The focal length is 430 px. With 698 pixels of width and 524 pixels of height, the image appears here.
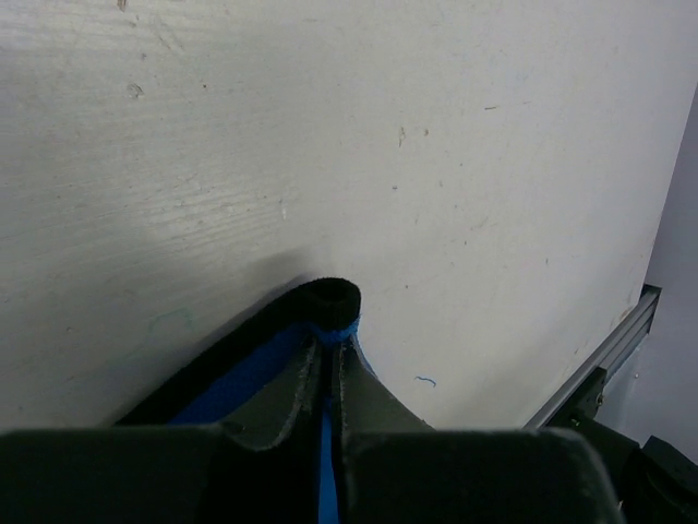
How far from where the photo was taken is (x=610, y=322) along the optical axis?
48.1 centimetres

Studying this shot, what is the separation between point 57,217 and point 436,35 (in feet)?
0.473

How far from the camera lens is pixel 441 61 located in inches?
6.69

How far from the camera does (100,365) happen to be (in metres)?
0.114

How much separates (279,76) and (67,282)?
0.263 feet

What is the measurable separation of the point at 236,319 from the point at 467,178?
12.9 centimetres

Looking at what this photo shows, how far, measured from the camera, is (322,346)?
0.127 meters

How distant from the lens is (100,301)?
0.110 meters

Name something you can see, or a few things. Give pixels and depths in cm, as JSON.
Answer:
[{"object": "table", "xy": [327, 131], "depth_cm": 14.3}, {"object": "blue towel", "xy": [251, 377], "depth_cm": 13.0}]

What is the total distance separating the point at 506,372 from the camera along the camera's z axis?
31.1 centimetres

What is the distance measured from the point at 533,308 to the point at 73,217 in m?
0.291

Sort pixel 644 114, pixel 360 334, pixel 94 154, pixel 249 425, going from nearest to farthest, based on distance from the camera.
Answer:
pixel 249 425, pixel 94 154, pixel 360 334, pixel 644 114

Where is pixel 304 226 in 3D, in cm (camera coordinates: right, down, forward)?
(-1.8, -1.4, 14.8)

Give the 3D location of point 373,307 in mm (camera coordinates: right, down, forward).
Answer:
(8, 18, 185)

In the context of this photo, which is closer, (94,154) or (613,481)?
(94,154)

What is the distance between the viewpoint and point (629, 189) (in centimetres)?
38.8

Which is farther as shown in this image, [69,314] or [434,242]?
[434,242]

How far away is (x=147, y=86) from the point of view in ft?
0.338
